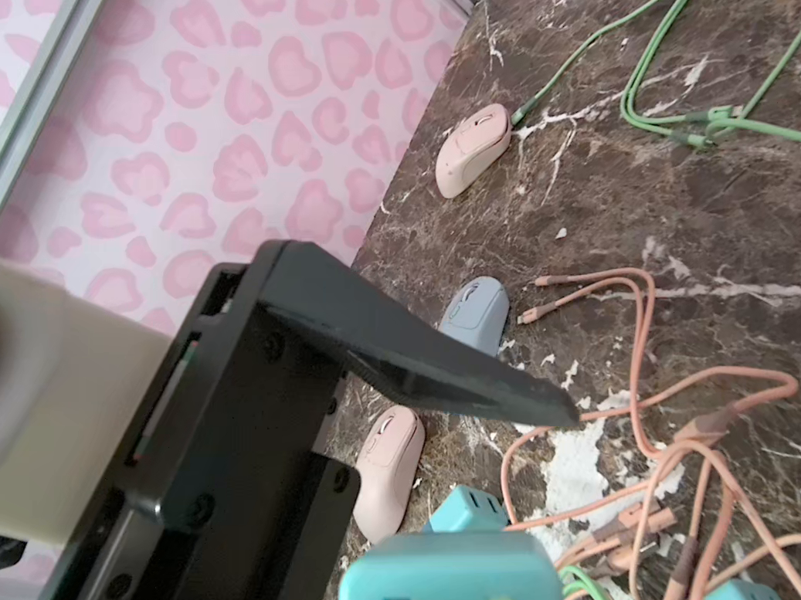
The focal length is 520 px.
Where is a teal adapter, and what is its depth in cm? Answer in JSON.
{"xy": [473, 510], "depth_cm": 33.9}
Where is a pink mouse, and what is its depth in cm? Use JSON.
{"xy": [395, 439], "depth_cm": 44.7}
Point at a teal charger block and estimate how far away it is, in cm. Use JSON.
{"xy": [421, 584], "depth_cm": 9.1}
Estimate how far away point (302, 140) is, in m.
0.741
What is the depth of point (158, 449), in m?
0.118
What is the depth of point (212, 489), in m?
0.123
